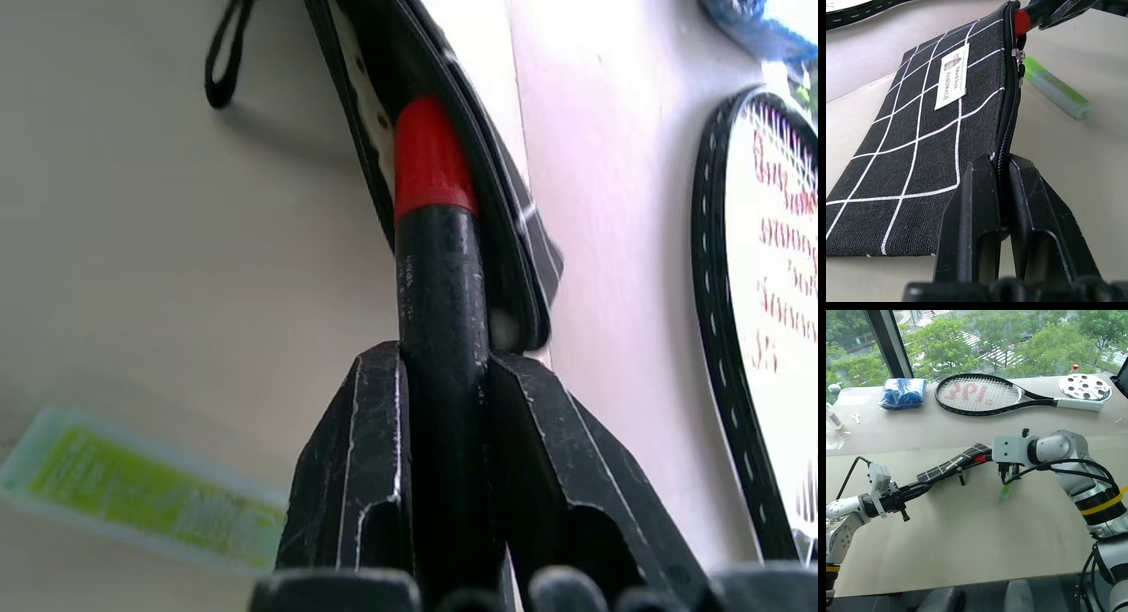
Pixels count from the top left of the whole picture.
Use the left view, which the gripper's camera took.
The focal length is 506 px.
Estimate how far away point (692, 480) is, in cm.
27.3
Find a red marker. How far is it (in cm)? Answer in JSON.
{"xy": [434, 166], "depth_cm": 10.6}
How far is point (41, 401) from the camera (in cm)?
12.4
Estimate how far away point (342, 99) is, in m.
0.134
